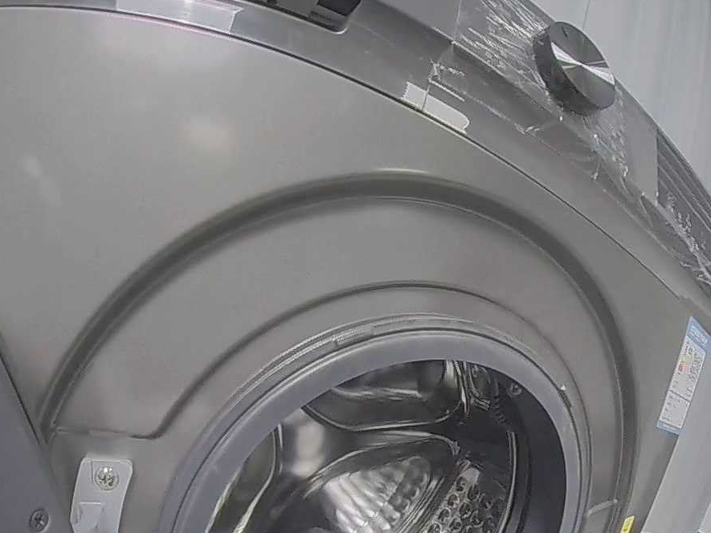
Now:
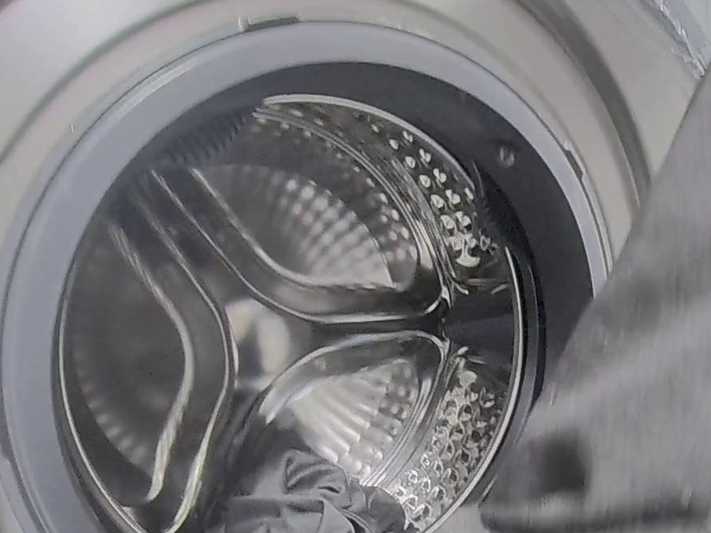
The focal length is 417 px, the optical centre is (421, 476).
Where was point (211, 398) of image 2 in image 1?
[257, 486]
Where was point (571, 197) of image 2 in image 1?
[558, 423]
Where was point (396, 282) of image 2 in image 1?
[422, 393]
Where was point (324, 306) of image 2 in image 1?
[360, 417]
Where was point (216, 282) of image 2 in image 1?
hidden
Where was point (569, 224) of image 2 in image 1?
[554, 438]
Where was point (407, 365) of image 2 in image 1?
[422, 462]
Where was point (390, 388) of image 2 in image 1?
[405, 481]
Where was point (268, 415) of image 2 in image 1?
[304, 496]
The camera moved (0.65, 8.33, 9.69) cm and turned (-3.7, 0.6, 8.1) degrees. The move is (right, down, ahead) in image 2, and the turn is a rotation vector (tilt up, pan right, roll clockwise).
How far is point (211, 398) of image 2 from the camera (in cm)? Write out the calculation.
Same point in image 1: (257, 486)
Lens distortion: too large to triangulate
Estimated depth ≈ 39.1 cm
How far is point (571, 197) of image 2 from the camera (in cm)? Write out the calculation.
Same point in image 1: (558, 423)
Lens distortion: too large to triangulate
Estimated depth ≈ 19.7 cm
